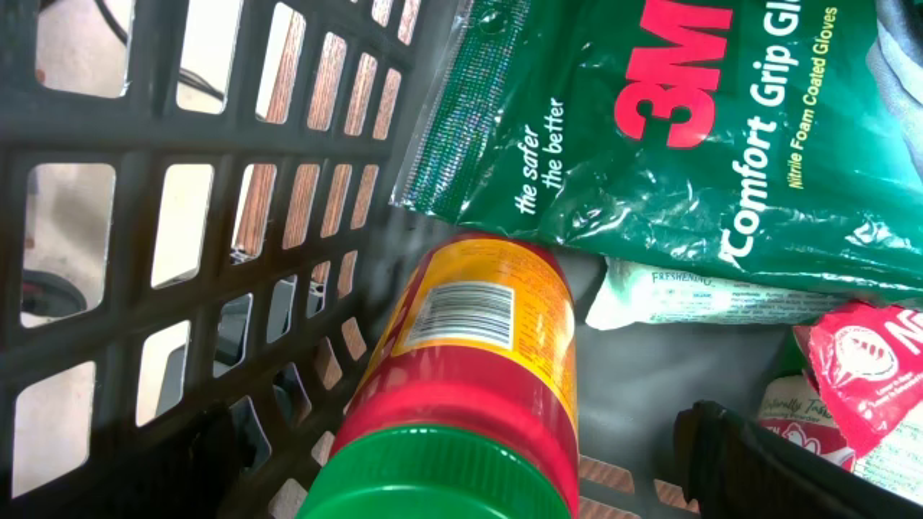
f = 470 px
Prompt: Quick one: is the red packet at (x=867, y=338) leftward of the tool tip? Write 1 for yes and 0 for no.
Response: 0

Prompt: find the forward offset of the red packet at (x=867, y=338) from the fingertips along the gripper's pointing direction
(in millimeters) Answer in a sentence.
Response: In the gripper's forward direction, the gap from the tips to the red packet at (x=867, y=338) measures 35 millimeters.

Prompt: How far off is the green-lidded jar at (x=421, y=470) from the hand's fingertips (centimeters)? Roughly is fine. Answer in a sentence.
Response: The green-lidded jar at (x=421, y=470) lies roughly 3 centimeters from the fingertips.

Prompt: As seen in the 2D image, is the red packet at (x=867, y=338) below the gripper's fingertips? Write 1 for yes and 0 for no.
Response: 0.

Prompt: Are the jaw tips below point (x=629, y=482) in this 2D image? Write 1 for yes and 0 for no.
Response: 0.

